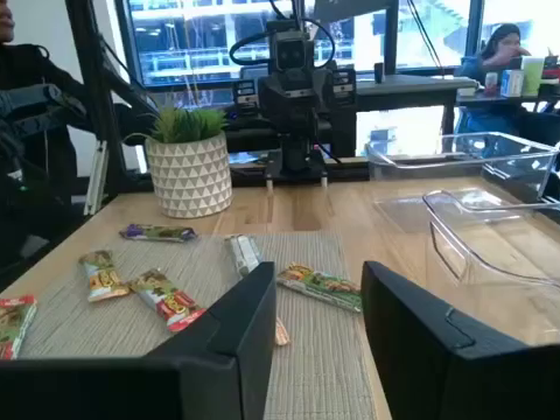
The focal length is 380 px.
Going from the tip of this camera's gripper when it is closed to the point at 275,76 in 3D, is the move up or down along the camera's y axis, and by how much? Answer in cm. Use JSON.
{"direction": "up", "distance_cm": 21.6}

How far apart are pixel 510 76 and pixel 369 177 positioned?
1964mm

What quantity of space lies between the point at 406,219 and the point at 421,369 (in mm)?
532

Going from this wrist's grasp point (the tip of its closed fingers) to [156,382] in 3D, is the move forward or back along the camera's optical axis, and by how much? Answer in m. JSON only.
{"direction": "back", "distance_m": 0.073}

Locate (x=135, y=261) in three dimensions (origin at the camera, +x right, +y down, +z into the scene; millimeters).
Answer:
(-191, 69, 504)

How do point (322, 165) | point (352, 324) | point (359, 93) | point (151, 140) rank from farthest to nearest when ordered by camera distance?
point (359, 93), point (322, 165), point (151, 140), point (352, 324)

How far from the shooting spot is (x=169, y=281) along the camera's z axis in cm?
41.9

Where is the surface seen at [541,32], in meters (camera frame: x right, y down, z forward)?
(2.165, -1.473, 3.087)

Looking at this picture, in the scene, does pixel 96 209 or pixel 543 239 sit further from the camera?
pixel 96 209

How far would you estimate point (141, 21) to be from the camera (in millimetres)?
3385

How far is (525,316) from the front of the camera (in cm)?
35.6

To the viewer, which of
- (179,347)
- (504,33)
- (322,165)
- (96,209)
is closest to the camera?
(179,347)

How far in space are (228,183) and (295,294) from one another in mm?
302

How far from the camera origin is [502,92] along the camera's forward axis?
2.27m

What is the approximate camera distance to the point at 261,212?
633 mm

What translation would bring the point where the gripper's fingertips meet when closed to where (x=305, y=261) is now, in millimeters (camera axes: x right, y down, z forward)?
(20, 46, 368)

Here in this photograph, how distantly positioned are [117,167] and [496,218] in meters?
0.68

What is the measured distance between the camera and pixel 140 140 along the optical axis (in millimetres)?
745

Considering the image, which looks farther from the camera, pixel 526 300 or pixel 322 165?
pixel 322 165

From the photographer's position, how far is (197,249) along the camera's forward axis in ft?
1.72

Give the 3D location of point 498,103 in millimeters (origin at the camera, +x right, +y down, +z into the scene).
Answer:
(1308, -639, 2240)

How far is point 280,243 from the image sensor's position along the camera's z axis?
1.736 feet

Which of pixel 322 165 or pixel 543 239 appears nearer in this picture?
pixel 543 239

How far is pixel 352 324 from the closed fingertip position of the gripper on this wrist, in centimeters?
27.5

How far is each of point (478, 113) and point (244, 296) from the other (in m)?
2.90

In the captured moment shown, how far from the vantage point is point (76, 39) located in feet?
2.14
